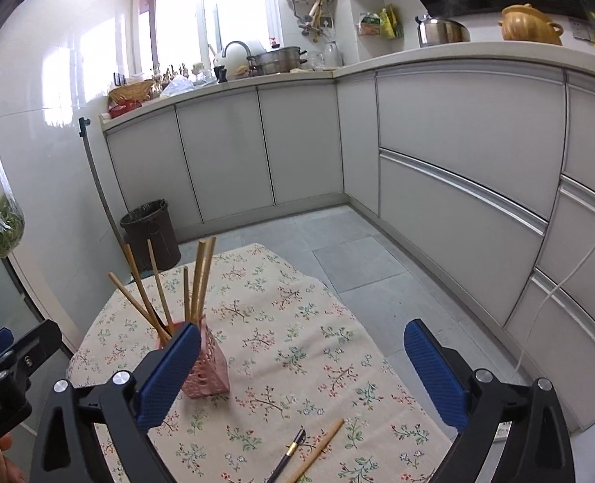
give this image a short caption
Gripper over a floral-covered kitchen table
Please compare the grey tiled floor at (349, 245) and the point at (281, 466) and say which is nearer to the camera. Reply in plain English.
In the comparison between the grey tiled floor at (349, 245) and the point at (281, 466), the closer to the camera is the point at (281, 466).
How far is pixel (455, 401) from where the picture was taken? Reply in plain English.
The depth of pixel (455, 401) is 5.7 cm.
Tell me the distance from the viewpoint to pixel (128, 374). Reply in plain English.
Pixel (128, 374) sits 6.1 cm from the camera.
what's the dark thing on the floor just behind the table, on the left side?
a black trash bin
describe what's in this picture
A gripper with blue pads is over a floral-covered table holding a pink container of wooden sticks, with a pen and another stick lying in front, in a kitchen with grey cabinets and a tiled floor.
